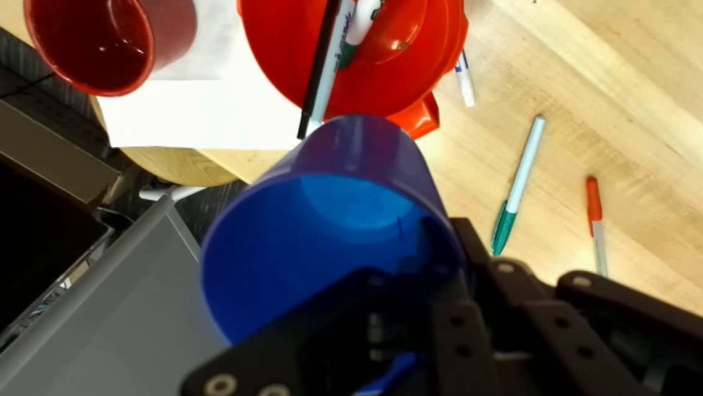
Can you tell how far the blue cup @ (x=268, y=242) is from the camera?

Close to 17.7 centimeters.

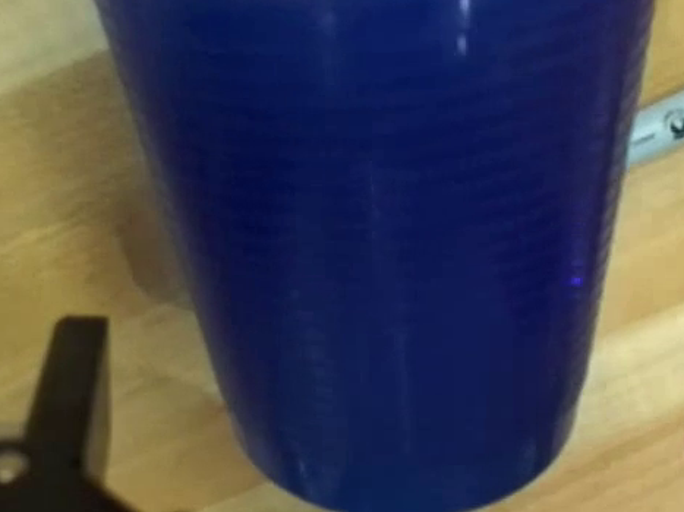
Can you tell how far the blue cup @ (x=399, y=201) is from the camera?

Close to 13.8 centimeters.

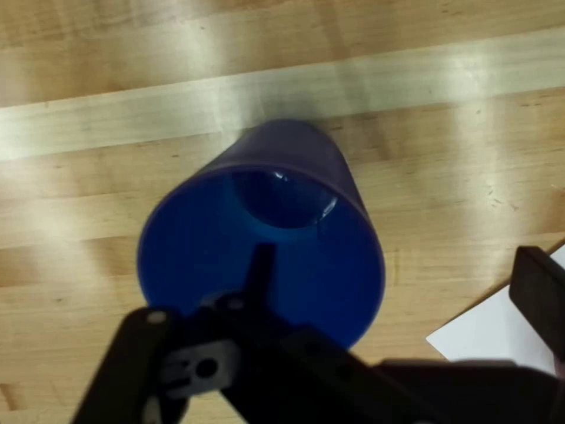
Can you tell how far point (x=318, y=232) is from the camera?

Close to 22.3 centimeters.

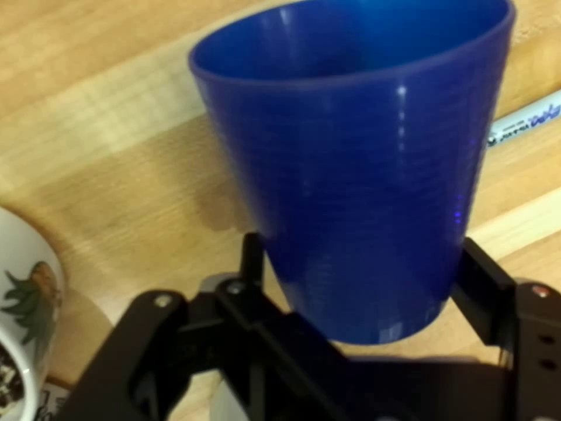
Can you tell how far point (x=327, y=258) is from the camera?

Close to 11.0 centimeters.

